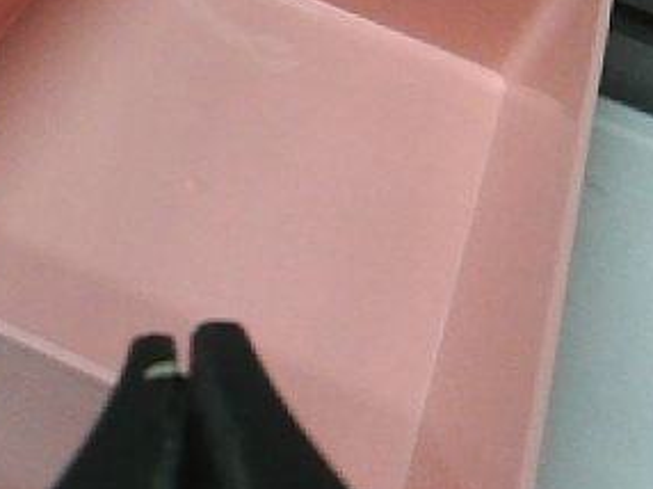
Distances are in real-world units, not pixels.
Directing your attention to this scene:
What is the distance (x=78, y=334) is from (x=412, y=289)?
0.14m

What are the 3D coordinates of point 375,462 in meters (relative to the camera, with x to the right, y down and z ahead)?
(0.016, 0.073, 0.399)

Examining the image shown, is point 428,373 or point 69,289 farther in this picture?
point 428,373

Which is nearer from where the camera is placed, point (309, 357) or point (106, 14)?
point (309, 357)

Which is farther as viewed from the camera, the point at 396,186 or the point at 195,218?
the point at 396,186

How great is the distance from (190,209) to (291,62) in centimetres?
10.9

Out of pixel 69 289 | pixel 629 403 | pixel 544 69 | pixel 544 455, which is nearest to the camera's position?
pixel 69 289

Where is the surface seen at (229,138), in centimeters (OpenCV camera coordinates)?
(-4.1, -4.5, 47.5)

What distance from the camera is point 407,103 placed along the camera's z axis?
0.52 metres

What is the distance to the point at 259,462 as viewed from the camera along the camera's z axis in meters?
0.09

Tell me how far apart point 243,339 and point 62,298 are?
0.30 meters

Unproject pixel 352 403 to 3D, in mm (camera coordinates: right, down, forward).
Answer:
(9, 55, 412)

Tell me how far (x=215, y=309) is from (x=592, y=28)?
17.9cm

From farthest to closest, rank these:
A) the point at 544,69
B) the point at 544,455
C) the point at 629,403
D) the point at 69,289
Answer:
the point at 544,69 > the point at 629,403 > the point at 544,455 > the point at 69,289

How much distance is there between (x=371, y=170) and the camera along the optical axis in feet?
1.61

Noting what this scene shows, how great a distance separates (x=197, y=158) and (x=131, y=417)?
1.221ft

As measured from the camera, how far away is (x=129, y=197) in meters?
0.44

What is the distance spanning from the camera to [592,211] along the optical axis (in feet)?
1.71

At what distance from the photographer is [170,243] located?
0.43 metres

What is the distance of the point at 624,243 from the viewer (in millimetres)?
513

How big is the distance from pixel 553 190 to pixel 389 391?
9.4 centimetres

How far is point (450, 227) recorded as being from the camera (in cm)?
48.2

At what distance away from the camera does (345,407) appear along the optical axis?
40.9cm
